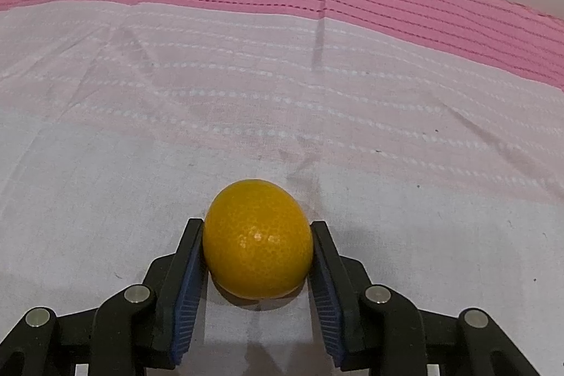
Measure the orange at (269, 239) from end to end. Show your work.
Real size: about 3.4 cm
Edge pixels: (203, 239), (312, 239)
Size in the image = 312 - 203 = 109 px
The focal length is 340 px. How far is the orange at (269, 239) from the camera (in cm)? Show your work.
Depth = focal length * real size / size in the image = 340 * 3.4 / 109 = 10.6 cm
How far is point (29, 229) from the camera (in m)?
0.12
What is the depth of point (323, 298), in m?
0.09
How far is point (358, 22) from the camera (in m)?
0.23
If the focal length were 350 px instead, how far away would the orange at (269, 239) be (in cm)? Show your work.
Depth = focal length * real size / size in the image = 350 * 3.4 / 109 = 10.9 cm
